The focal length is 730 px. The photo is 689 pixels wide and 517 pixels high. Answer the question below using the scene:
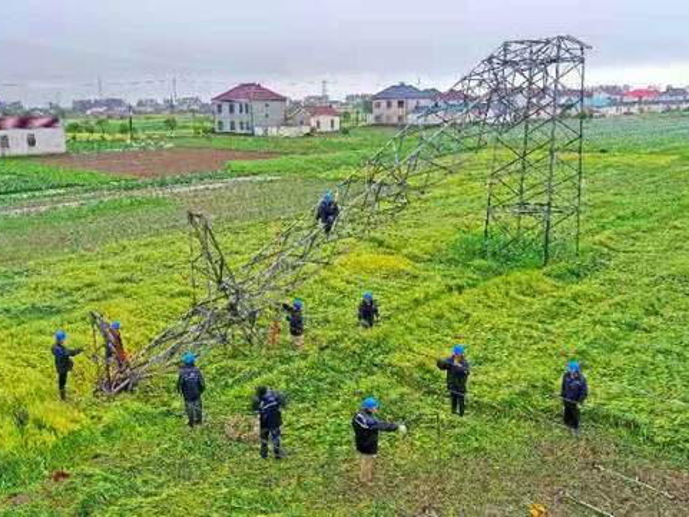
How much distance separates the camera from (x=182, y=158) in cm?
6003

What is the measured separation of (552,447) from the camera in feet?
41.0

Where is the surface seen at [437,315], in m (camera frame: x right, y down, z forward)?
(2.34, 1.44, 18.61)

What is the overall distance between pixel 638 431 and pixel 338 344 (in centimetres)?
655

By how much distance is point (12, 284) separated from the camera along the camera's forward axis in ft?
72.0

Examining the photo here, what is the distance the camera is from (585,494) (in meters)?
11.1

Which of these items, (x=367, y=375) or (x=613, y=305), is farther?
(x=613, y=305)

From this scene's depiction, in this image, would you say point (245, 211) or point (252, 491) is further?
point (245, 211)

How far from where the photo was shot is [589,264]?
23.6 metres

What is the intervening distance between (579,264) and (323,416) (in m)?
12.9

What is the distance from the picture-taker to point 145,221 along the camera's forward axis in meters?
32.3

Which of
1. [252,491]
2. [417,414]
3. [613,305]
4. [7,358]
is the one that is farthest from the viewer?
[613,305]

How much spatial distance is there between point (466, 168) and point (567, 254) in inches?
951

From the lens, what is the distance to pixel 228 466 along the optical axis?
11881mm

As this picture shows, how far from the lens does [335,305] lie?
19658 mm

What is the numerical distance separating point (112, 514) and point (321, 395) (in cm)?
498

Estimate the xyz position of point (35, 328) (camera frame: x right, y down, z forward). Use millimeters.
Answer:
(-7739, 1757, 17923)

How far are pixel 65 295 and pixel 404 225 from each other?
13.8m

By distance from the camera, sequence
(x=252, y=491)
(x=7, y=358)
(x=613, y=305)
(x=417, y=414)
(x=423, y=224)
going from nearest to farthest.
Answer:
1. (x=252, y=491)
2. (x=417, y=414)
3. (x=7, y=358)
4. (x=613, y=305)
5. (x=423, y=224)

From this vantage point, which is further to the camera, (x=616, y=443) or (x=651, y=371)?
(x=651, y=371)

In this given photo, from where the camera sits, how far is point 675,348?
16.3m

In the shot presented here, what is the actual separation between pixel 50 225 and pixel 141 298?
44.8 feet

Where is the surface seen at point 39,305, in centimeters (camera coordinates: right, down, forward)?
(-838, 130, 1969)
